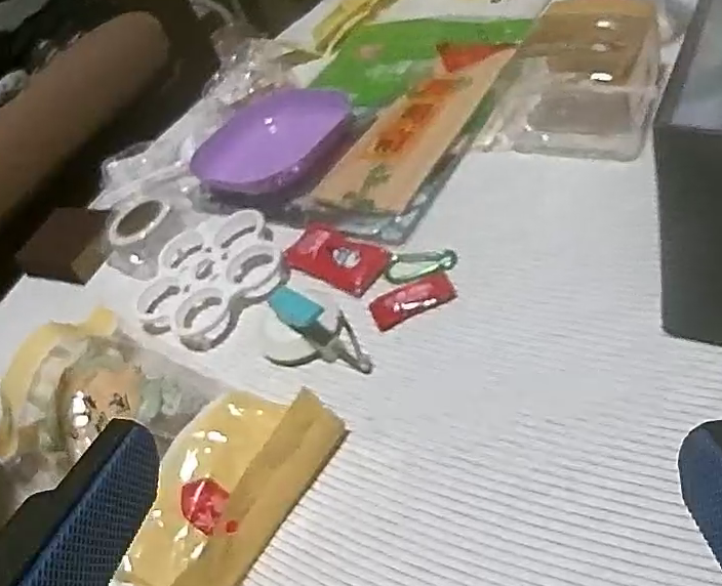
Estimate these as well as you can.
(1) Depth reading at pixel (716,484)? A rough figure will do.
Solution: 9 centimeters.
(2) Distance of pixel (537,216) from camera < 89 centimeters? Reply YES or NO.
Solution: YES.
(3) Pixel (208,362) and pixel (439,431): which of them is farther from the lens?
Solution: Pixel (208,362).
(4) what depth is pixel (215,361) at
A rough figure will do.
Solution: 38 centimeters.
